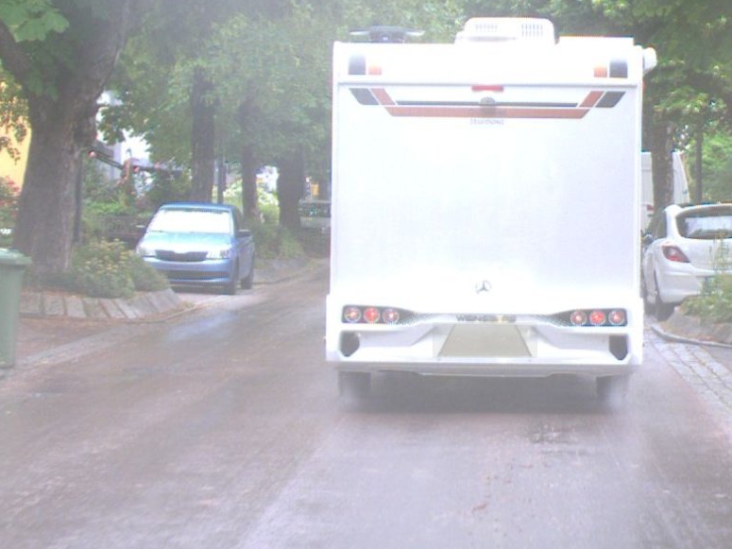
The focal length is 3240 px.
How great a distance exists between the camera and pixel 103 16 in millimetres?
40930

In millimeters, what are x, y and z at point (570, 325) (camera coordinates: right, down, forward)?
(1419, 351, 22381)

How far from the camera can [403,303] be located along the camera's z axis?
73.7ft

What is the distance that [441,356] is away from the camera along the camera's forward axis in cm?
2243

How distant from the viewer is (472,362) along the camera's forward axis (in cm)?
2240

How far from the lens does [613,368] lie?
73.4ft

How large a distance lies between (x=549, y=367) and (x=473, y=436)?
0.71 metres

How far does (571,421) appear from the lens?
22461 mm

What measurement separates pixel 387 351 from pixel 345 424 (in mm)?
1119

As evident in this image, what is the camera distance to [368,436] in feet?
67.7

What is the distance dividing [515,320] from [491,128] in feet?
4.39

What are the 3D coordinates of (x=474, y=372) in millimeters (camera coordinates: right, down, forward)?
(749, 678, 22417)

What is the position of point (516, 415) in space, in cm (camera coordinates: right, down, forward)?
(105, 98, 2251)

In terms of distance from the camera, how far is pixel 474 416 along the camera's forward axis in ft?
73.6

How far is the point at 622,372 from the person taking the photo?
22392 mm
